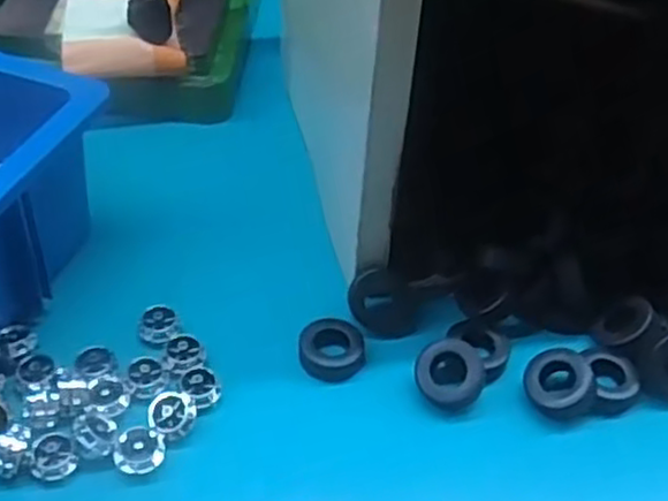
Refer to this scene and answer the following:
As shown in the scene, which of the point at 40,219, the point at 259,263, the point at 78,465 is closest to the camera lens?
the point at 78,465

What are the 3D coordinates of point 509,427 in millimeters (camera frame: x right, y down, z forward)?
(98, 99, 446)

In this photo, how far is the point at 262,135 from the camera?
2.256 ft

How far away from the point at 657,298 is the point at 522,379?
0.11 metres

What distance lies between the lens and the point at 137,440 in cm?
40.6

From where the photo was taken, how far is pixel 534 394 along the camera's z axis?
17.87 inches

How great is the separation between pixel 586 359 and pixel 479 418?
0.238 ft

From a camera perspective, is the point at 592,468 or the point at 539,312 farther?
the point at 539,312

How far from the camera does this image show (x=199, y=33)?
0.66m

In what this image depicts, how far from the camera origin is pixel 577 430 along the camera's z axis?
44.7cm

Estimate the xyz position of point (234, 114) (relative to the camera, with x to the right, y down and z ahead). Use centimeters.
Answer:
(-8.6, -11.7, 68.1)

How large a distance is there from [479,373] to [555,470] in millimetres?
64

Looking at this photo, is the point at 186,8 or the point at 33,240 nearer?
the point at 33,240

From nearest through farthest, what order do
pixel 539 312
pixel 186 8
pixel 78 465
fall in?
pixel 78 465, pixel 539 312, pixel 186 8

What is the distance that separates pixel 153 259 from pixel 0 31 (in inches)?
9.34

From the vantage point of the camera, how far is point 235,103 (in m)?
0.69

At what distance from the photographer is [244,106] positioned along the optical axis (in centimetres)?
69.0

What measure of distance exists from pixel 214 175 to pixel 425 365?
28.4 cm

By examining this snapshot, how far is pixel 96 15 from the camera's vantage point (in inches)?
24.39

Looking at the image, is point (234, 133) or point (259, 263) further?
point (234, 133)

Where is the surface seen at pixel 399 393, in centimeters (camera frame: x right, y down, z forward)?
(3.7, 8.2, 45.6)

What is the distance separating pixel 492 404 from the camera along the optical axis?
1.488 ft
